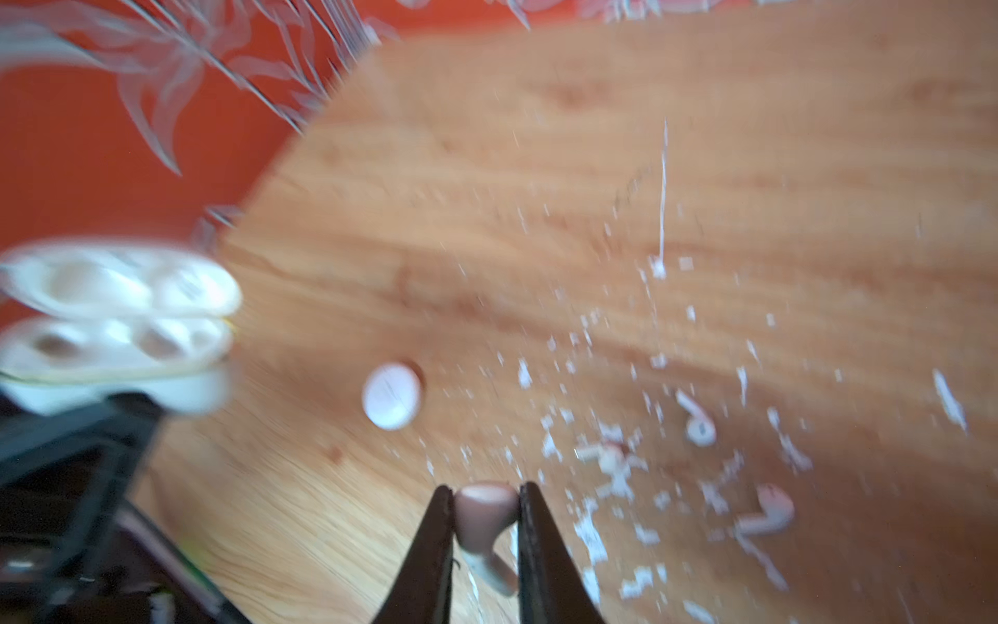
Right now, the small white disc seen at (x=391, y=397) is 211mm from the gripper tips.
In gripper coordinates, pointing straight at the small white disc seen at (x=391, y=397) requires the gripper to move down.
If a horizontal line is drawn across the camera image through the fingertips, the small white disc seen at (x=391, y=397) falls above it.
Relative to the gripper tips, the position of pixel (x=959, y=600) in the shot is lower.
